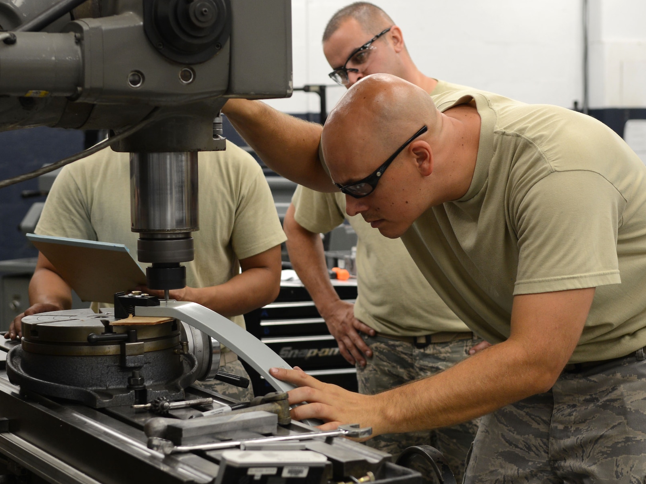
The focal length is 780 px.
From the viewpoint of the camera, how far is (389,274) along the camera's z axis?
2.14m

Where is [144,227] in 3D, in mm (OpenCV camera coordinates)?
(-226, -18, 987)

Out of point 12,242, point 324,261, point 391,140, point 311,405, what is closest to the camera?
point 311,405

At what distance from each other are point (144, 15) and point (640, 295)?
3.04 feet

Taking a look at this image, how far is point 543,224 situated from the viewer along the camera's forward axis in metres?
1.15

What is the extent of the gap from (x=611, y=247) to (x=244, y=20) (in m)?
0.63

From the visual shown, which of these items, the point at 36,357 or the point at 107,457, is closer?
the point at 107,457

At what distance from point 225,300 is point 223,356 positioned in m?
0.13

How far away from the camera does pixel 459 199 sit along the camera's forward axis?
1323mm

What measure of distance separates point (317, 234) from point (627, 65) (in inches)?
154

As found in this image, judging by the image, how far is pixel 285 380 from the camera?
1.05 metres

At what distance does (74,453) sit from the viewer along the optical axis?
940mm

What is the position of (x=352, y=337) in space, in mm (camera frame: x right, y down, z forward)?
(85, 277, 2278)

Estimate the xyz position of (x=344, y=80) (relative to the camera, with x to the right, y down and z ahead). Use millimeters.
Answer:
(63, -479, 2317)

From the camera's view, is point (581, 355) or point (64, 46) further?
point (581, 355)

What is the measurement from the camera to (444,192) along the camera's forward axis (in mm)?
1284

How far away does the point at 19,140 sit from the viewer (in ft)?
13.8

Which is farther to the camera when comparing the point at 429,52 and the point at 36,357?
the point at 429,52

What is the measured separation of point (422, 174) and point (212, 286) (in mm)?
750

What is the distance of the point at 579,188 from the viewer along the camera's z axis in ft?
3.75

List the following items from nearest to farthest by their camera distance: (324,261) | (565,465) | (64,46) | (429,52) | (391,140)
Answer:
1. (64,46)
2. (391,140)
3. (565,465)
4. (324,261)
5. (429,52)

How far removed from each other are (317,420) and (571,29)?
16.9 ft

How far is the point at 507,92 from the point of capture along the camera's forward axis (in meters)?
5.41
